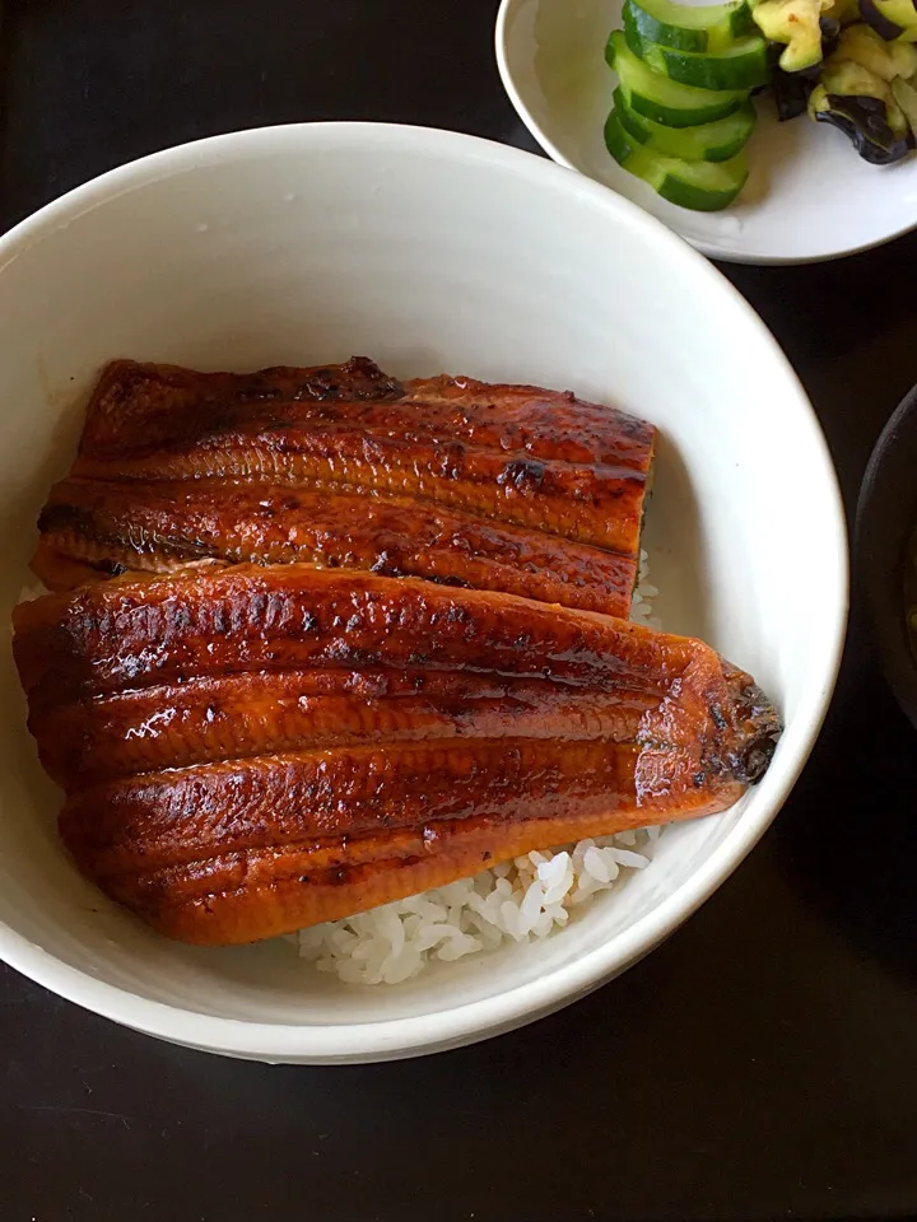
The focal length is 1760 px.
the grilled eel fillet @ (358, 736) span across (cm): 6.0
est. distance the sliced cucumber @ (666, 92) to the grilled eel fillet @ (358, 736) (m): 0.180
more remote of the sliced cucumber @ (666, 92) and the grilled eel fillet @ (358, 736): sliced cucumber
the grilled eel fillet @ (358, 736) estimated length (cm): 13.4
